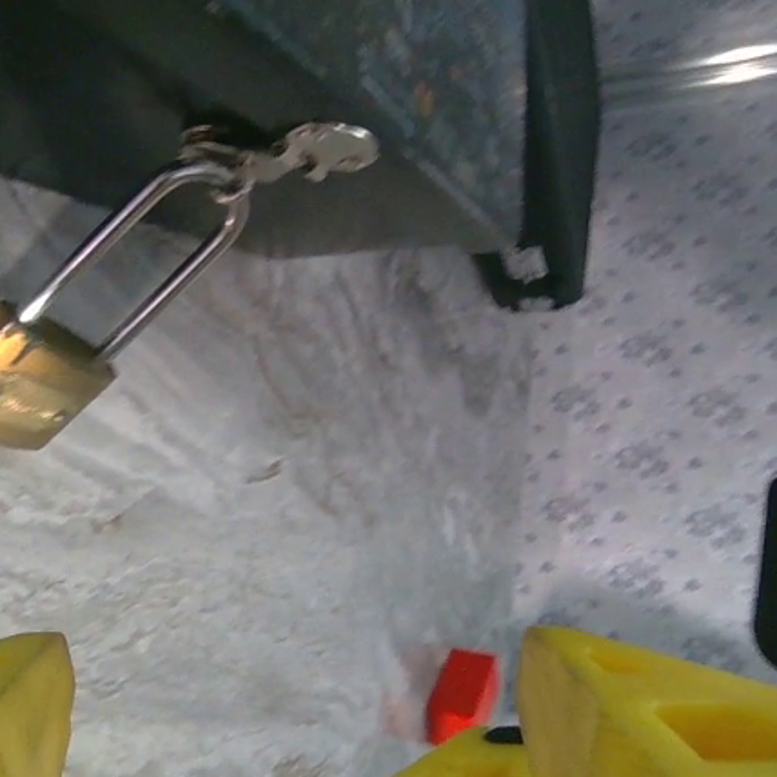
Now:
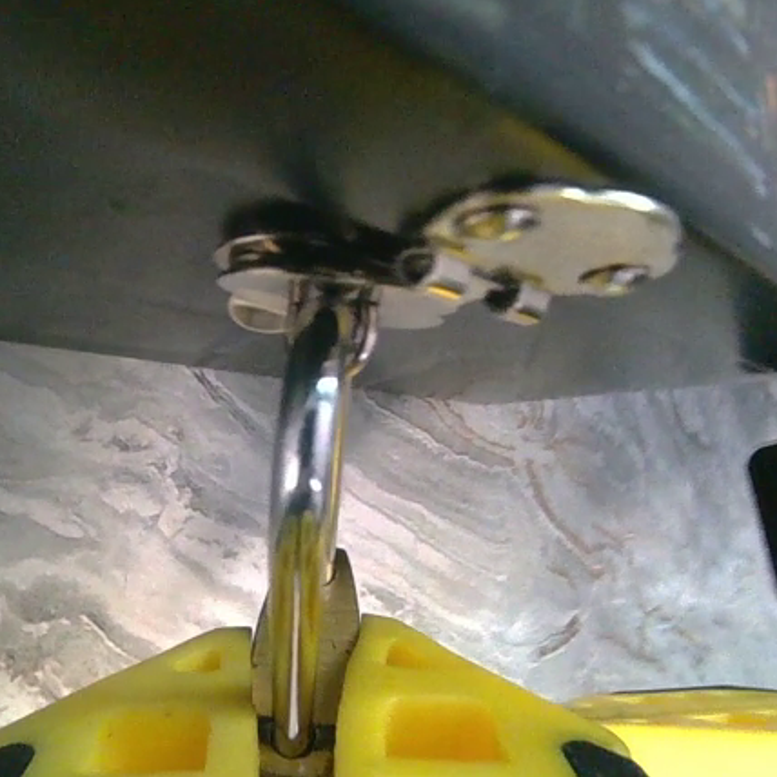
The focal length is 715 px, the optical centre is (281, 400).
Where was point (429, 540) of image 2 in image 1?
[174, 369]
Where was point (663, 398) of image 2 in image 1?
[365, 319]
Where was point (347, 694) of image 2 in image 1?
moved
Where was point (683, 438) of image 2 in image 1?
[376, 355]
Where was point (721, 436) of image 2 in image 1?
[405, 363]
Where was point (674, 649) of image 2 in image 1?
[351, 509]
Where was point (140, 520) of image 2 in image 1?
out of view
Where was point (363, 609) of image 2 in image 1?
[119, 404]
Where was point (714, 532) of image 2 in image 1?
[391, 432]
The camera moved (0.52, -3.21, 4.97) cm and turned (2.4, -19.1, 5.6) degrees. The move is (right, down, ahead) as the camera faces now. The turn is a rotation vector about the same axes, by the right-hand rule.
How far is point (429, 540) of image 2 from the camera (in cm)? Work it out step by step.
Match in image 1: (174, 369)
Lens distortion: small
With the camera's turn undone = (174, 369) rotated by (-2.4, 19.1, -5.6) degrees = (413, 398)
Parallax in y = 398 - 540 = -142 px
Pixels from centre = 398 - 400 = -2 px
Depth = (focal length * move down - pixels from centre * move ahead) / parallax = (715 * (-3.21) - (-2) * 4.97) / (-142) = (-2295.15 - (-9.94)) / (-142) = -2285.21 / (-142) = 16.1 cm
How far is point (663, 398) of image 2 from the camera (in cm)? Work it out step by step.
Match in image 1: (365, 319)
Lens distortion: small
With the camera's turn undone = (365, 319) rotated by (-2.4, 19.1, -5.6) degrees = (617, 322)
Parallax in y = 322 - 398 = -76 px
Pixels from centre = 322 - 400 = -78 px
Depth = (focal length * move down - pixels from centre * move ahead) / parallax = (715 * (-3.21) - (-78) * 4.97) / (-76) = (-2295.15 - (-387.66)) / (-76) = -1907.49 / (-76) = 25.1 cm
